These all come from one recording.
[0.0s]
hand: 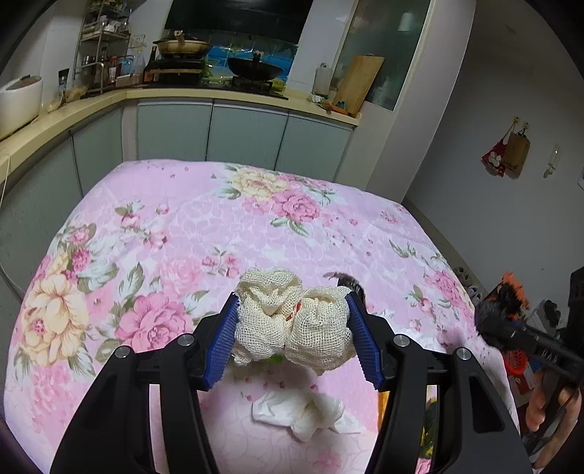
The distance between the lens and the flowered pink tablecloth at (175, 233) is 245 mm.
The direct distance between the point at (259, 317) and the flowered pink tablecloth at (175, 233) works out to 194 mm.
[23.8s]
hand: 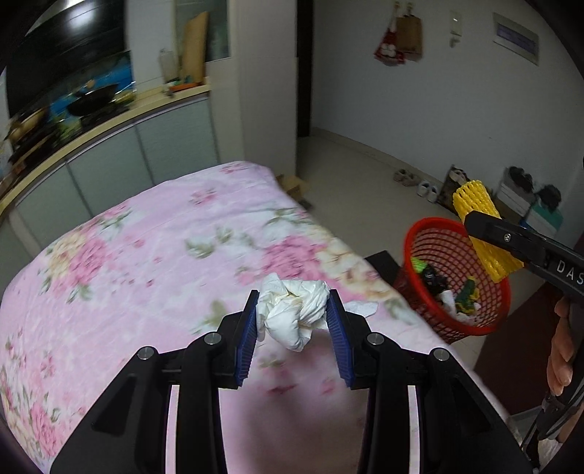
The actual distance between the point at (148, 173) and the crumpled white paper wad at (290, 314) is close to 1102 mm.
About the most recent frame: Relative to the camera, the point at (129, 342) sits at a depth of 164 mm.
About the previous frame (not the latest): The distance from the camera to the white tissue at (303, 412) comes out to 128 mm.
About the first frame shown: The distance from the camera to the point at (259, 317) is 103 mm.
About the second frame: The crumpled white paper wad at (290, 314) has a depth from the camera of 98 mm.
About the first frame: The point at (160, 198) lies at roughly 275 mm from the camera.
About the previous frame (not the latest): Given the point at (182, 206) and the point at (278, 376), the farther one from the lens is the point at (182, 206).
